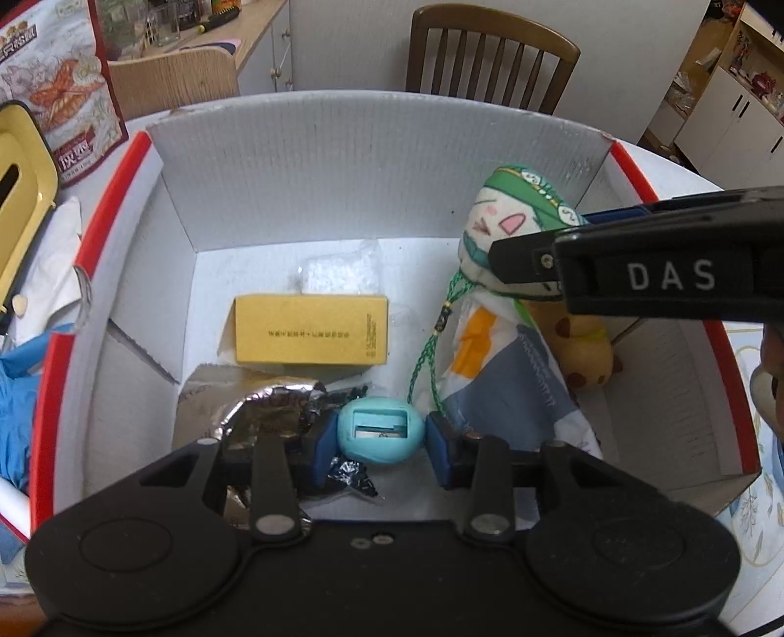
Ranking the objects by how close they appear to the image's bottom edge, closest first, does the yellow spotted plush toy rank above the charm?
Yes
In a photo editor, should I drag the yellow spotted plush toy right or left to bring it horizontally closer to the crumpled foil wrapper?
Left
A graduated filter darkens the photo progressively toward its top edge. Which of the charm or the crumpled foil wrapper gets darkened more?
The charm
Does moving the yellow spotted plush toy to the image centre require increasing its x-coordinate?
No
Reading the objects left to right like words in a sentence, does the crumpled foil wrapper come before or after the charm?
Before
